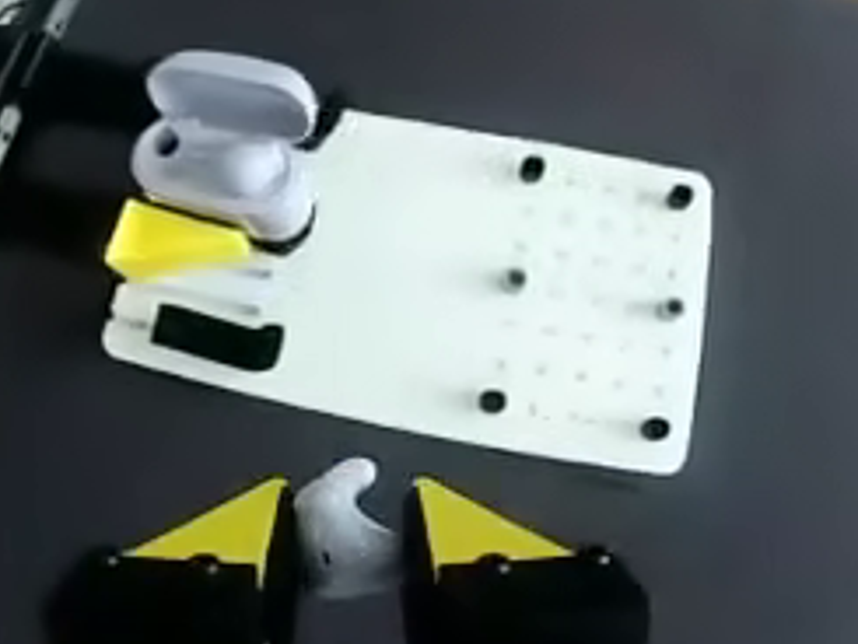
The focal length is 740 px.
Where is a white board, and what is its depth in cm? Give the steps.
Location: (404, 320)
Endpoints: (391, 426), (442, 126)
Apparent size = √((442 − 391)² + (426 − 126)²) = 304 px
Physical size ≈ 15.8 cm
Depth = focal length × physical size ÷ apparent size = 740 × 15.8 ÷ 304 = 38.5 cm
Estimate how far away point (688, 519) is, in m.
0.32
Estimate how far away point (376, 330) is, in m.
0.36
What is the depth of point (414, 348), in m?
0.35
